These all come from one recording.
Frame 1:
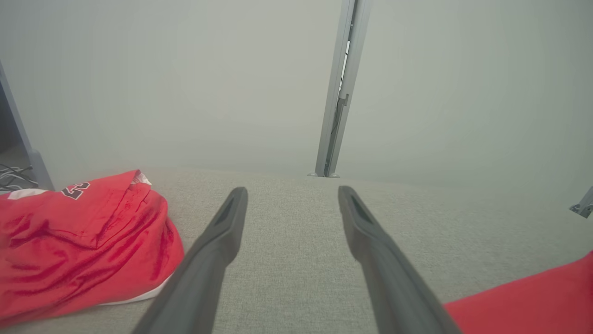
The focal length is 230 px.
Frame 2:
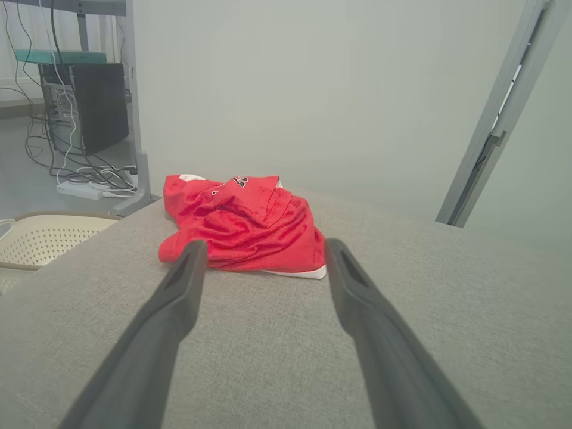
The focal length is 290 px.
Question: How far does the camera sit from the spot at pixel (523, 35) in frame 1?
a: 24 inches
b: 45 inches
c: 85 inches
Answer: a

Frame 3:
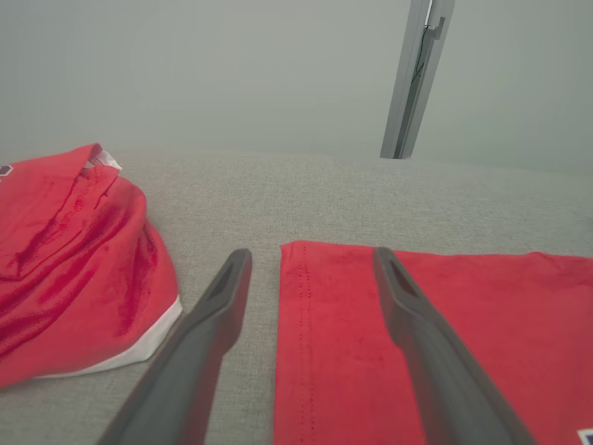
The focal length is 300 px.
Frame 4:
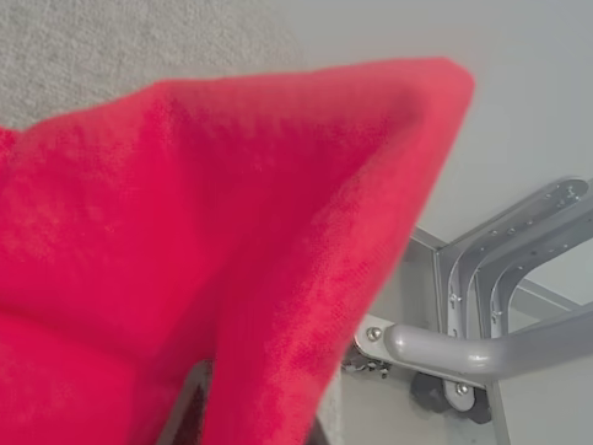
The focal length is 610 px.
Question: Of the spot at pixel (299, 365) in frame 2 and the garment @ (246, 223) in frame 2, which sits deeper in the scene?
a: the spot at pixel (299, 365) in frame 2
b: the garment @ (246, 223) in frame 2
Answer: b

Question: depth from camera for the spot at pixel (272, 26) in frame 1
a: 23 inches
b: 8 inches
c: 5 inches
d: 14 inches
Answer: a

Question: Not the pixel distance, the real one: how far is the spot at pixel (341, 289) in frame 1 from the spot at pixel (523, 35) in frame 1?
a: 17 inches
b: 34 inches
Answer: b

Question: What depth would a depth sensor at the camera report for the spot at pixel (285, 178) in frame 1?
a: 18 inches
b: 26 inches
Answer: a

